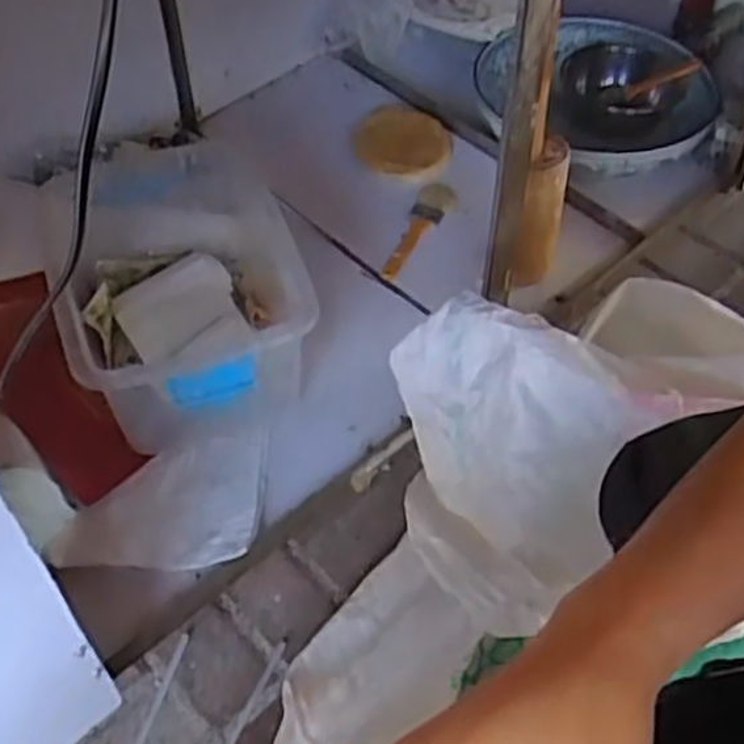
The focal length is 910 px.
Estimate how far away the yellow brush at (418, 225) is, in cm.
123.6
